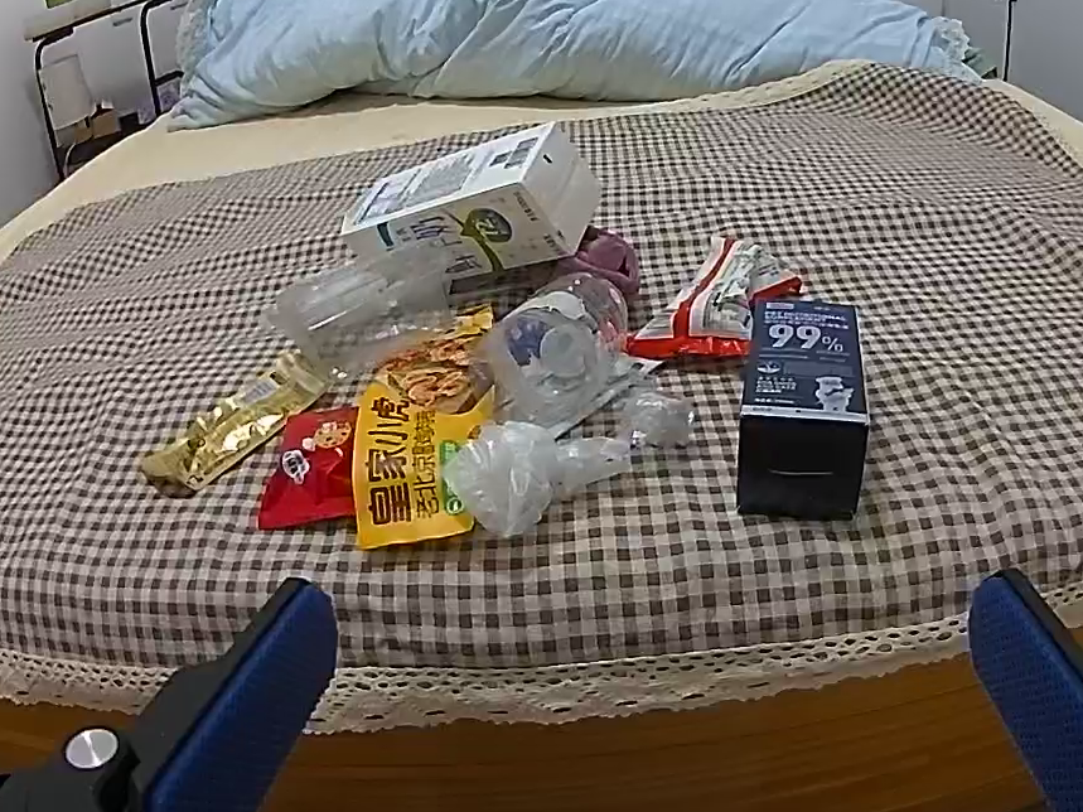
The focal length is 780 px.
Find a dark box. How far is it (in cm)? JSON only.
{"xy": [802, 429], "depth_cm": 35.0}
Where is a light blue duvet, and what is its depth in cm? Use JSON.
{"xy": [298, 30], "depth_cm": 123.0}
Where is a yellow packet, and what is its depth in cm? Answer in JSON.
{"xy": [404, 440], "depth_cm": 38.2}
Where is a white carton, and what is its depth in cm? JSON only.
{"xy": [508, 202], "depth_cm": 50.8}
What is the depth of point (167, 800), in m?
0.068
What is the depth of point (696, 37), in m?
1.074
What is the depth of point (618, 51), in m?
1.076
